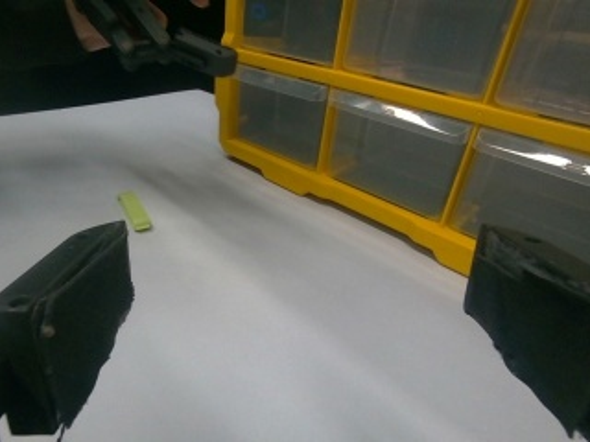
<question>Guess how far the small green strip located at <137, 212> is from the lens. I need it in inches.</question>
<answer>12.5 in</answer>
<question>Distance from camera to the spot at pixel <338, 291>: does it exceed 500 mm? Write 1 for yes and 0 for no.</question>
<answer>0</answer>
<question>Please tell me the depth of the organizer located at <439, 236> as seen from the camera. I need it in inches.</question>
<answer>12.3 in</answer>
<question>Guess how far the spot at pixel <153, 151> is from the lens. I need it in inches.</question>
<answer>17.8 in</answer>
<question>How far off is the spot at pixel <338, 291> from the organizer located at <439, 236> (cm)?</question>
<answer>9.4 cm</answer>
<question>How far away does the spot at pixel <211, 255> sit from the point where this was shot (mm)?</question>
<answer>297 mm</answer>
